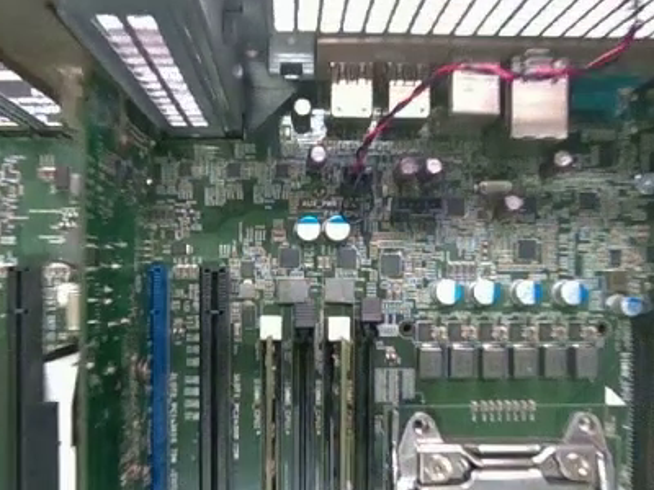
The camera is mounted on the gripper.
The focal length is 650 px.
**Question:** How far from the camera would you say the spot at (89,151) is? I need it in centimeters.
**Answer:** 14.5 centimeters.

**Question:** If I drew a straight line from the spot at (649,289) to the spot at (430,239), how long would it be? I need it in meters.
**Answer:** 0.077 meters or so.

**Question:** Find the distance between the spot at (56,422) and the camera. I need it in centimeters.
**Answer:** Approximately 14.0 centimeters.

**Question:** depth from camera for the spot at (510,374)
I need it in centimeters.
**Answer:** I'd estimate 21.3 centimeters.

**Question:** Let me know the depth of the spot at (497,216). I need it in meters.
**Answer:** Its depth is about 0.218 meters.

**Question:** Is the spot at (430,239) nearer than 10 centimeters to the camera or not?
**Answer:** Nope

